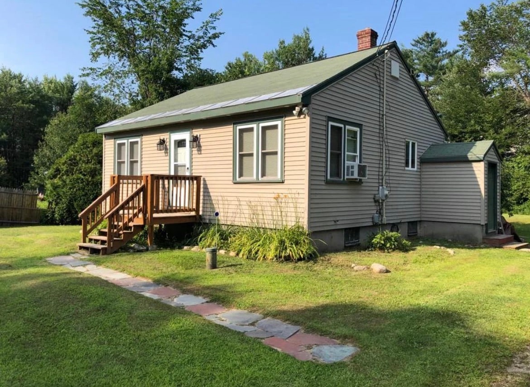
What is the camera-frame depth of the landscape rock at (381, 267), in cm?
689.1
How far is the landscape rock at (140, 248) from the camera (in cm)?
894.5
